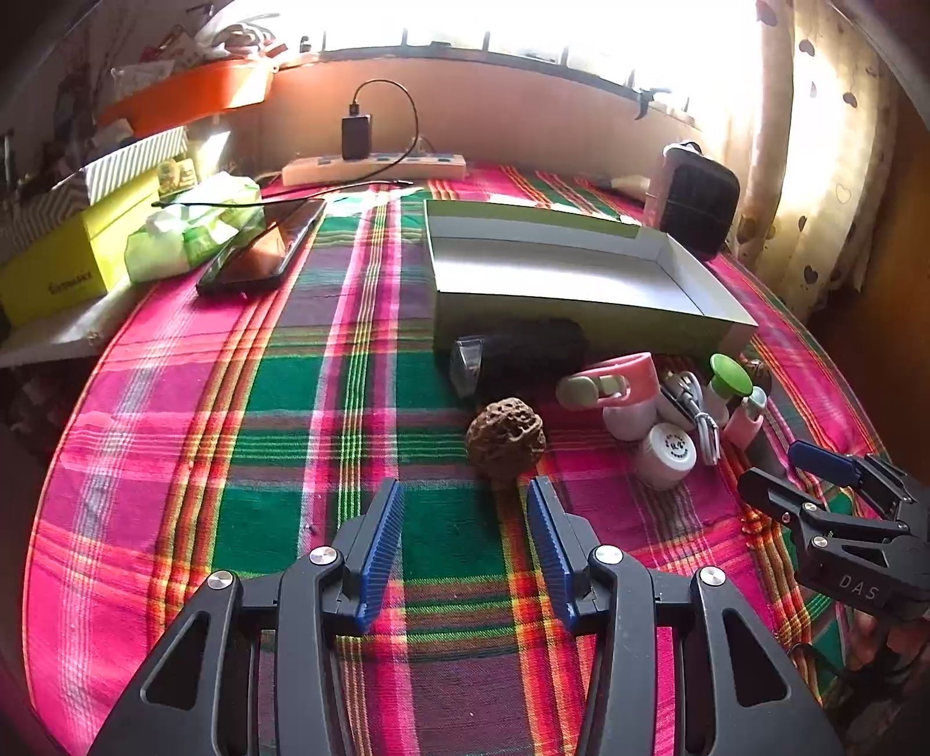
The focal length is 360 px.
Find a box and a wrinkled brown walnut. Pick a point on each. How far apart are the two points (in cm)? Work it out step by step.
Box: pixel (634, 289), depth ≈ 26.4 cm
Wrinkled brown walnut: pixel (505, 442), depth ≈ 12.8 cm
Gap in the image plane ≈ 16.3 cm
Depth gap = 26.4 - 12.8 = 13.6 cm
Distance = sqrt(gap in the image plane^2 + depth gap^2) = sqrt(16.3^2 + 13.6^2) = 21.2 cm
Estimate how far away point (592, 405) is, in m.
0.158
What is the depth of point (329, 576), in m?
0.070
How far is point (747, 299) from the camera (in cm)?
32.4
